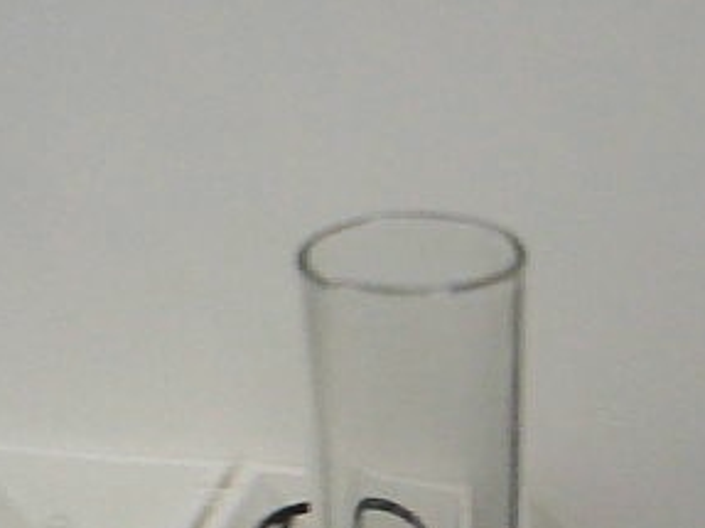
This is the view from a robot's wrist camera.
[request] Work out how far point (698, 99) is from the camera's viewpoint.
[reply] 60.4 centimeters.
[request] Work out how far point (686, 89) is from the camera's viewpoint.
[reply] 60.4 centimeters.
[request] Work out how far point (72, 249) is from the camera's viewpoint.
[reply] 65.7 centimeters.
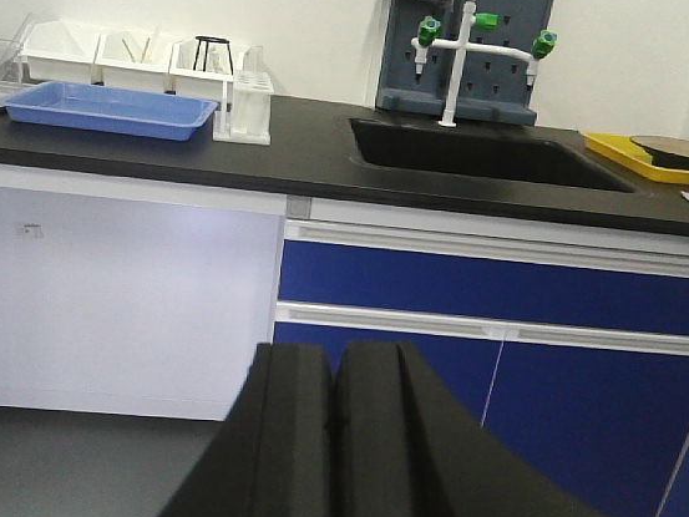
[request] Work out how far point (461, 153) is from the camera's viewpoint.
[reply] 145.8 centimeters.
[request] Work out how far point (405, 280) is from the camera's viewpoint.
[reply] 100.9 centimeters.
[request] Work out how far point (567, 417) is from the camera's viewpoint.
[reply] 113.8 centimeters.
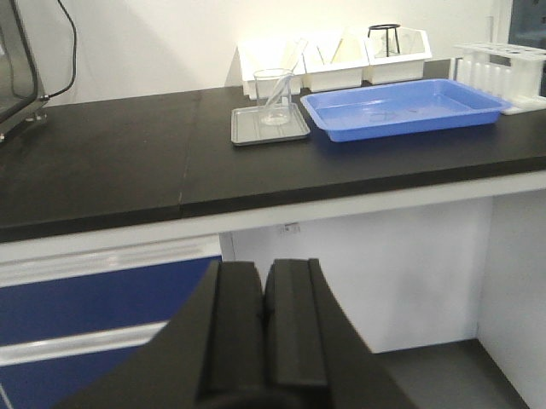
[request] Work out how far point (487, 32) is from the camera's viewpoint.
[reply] 126.6 centimeters.
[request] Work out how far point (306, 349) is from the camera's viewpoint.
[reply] 8.4 centimeters.
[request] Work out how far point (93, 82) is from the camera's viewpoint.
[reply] 122.3 centimeters.
